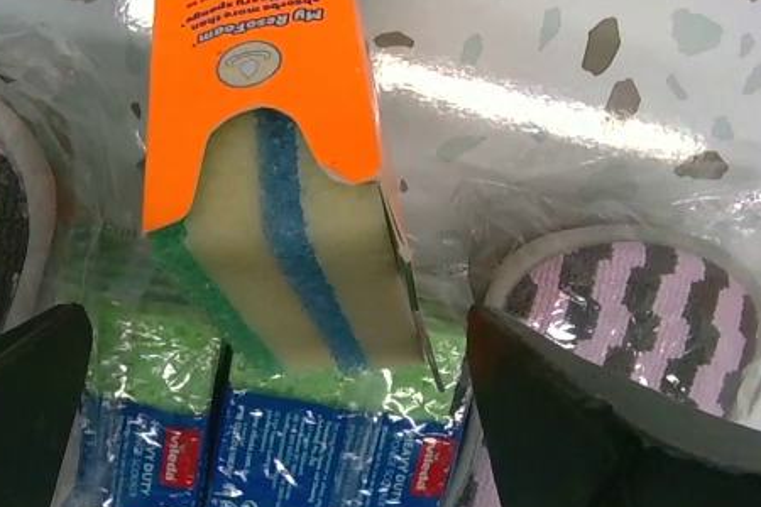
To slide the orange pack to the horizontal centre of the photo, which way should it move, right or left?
right
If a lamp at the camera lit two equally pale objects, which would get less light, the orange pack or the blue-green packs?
the blue-green packs
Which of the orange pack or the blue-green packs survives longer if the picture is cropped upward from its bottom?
the orange pack
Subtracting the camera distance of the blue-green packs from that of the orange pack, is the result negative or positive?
negative
